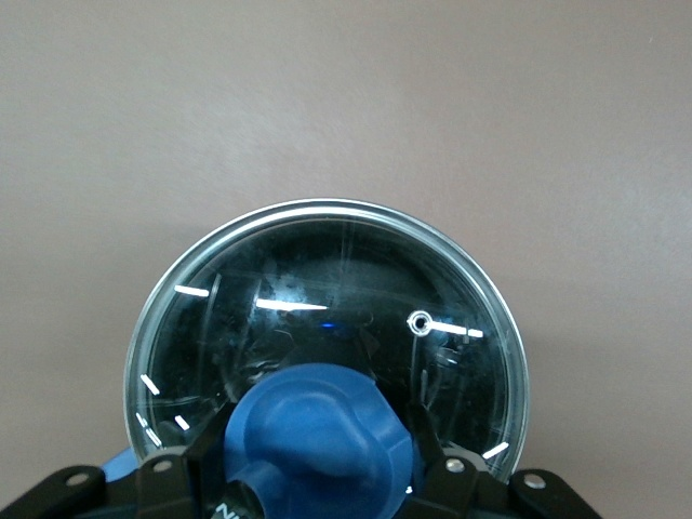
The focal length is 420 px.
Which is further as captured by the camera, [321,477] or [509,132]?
[509,132]

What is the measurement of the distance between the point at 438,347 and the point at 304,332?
56 millimetres

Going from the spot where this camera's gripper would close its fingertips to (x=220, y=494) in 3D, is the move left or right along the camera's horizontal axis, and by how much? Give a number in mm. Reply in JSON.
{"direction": "left", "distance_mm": 30}

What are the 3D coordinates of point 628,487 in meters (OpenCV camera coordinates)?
(0.199, 0.159, 0.296)

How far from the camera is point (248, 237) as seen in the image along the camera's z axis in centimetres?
17.1

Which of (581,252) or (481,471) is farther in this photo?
(581,252)

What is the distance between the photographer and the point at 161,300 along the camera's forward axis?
0.557 feet

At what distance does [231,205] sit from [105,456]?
19.6 centimetres

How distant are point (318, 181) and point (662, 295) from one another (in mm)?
250

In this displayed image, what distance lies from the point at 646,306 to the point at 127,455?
32.8cm

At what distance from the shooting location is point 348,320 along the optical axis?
6.76 inches

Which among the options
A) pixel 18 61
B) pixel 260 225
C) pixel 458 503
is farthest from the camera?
pixel 18 61

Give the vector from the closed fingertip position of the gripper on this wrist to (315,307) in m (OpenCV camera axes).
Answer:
(-0.004, -0.044, 0.008)

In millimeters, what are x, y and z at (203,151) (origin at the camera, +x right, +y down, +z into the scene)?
(-97, -74, 277)

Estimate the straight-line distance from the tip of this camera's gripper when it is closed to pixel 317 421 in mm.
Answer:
42

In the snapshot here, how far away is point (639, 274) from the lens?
0.287 meters

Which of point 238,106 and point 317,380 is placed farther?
point 238,106

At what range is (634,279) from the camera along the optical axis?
11.30 inches

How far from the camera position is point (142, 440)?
171 millimetres

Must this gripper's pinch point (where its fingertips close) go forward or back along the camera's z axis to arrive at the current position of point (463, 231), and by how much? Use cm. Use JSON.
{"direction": "forward", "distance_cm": 11.8}

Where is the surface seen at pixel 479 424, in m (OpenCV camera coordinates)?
(0.054, 0.067, 0.174)

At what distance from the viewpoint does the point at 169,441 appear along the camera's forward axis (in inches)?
6.78

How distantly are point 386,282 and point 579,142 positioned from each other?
19.6cm

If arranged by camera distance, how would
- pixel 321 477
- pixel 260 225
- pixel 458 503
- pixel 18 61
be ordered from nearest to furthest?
1. pixel 458 503
2. pixel 321 477
3. pixel 260 225
4. pixel 18 61

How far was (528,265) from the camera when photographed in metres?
0.285

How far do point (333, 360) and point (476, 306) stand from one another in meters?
0.062

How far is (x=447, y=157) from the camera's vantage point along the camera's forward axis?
280mm
